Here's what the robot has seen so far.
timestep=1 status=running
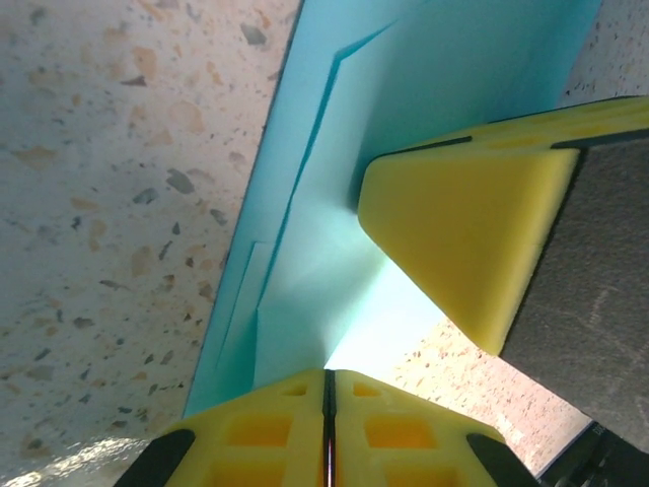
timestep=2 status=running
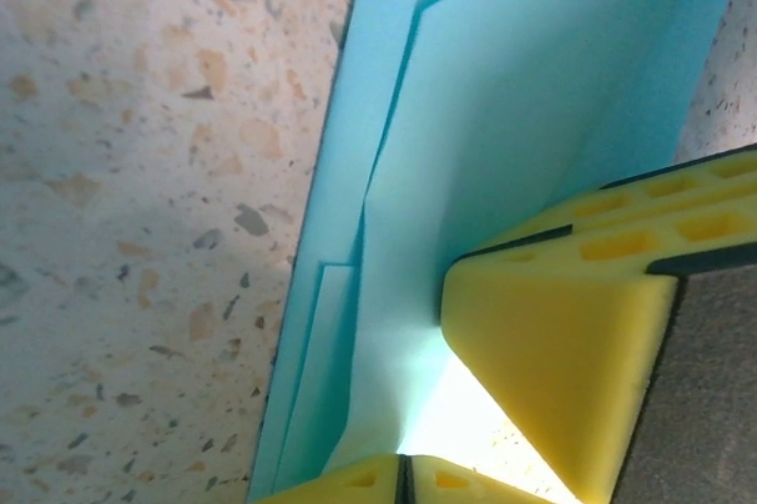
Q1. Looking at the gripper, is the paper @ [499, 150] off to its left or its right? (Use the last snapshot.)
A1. right

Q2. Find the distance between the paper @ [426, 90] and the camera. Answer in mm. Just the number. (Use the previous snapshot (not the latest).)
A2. 89

